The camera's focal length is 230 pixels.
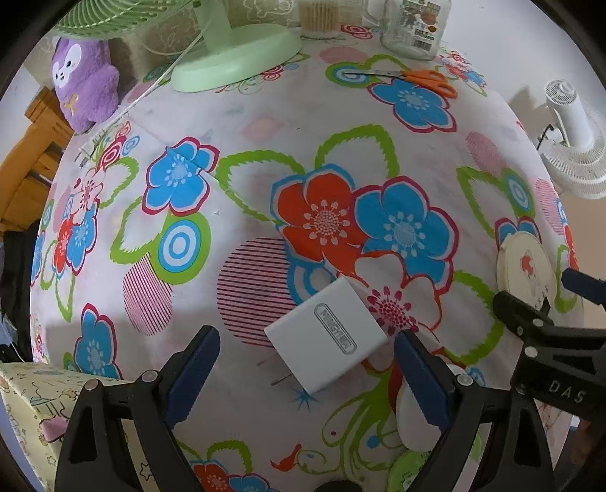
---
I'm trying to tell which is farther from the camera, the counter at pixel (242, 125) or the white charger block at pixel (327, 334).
the counter
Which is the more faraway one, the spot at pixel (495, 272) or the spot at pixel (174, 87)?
the spot at pixel (174, 87)
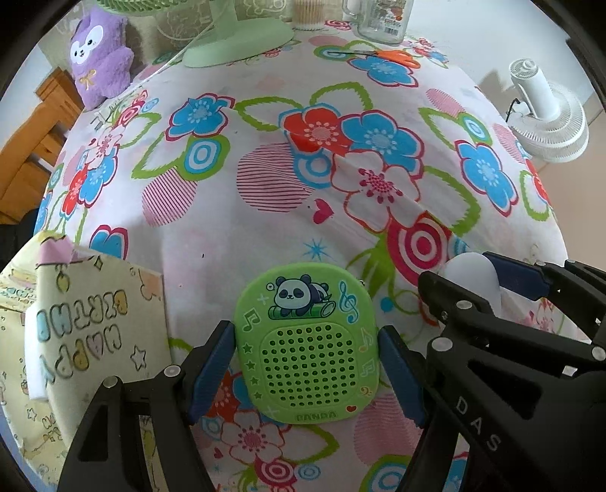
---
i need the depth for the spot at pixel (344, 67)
19.5 cm
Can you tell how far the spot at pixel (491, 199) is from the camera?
15.3 cm
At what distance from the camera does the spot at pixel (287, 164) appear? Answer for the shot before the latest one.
15.0 cm
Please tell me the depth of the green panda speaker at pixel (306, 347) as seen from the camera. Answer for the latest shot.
11.1 cm
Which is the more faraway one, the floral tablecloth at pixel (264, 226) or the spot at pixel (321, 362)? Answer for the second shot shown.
the floral tablecloth at pixel (264, 226)
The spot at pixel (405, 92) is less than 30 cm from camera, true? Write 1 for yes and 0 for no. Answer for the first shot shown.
1
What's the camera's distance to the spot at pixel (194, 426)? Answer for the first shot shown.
11.4 cm
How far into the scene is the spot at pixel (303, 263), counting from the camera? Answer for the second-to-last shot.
13.4 cm
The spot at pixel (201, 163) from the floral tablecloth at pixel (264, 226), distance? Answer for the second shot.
8.2 cm
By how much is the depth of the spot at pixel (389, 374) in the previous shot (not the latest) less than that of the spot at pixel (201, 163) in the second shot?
4.5 cm
